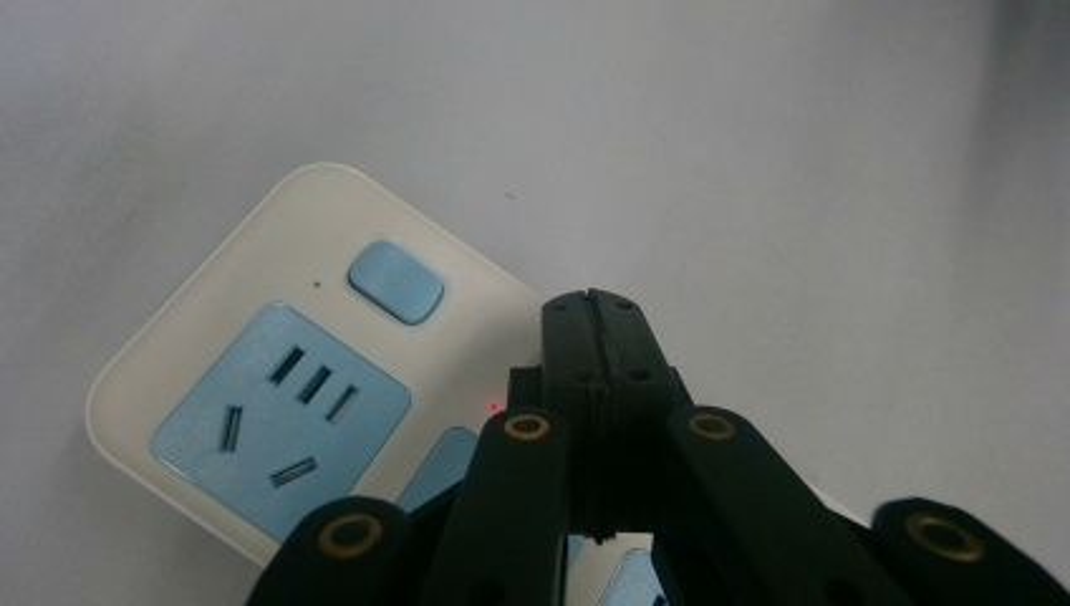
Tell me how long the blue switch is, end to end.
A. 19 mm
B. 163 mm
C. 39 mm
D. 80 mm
A
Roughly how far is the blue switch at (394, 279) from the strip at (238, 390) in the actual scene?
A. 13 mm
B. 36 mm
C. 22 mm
B
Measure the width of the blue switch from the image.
12 mm
